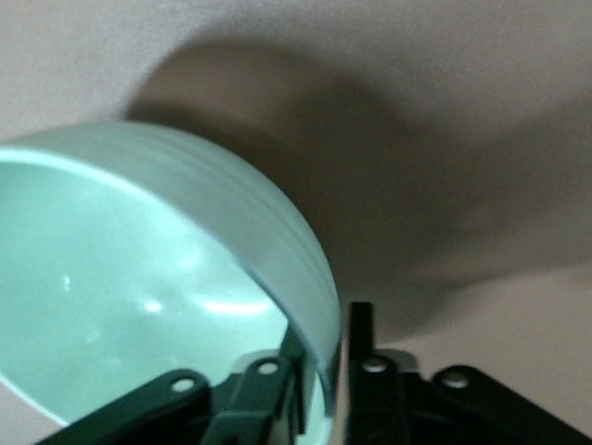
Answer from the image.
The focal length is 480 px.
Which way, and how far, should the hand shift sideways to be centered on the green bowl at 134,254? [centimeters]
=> Left: 7.6 cm
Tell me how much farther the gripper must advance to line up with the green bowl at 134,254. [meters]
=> 0.019 m
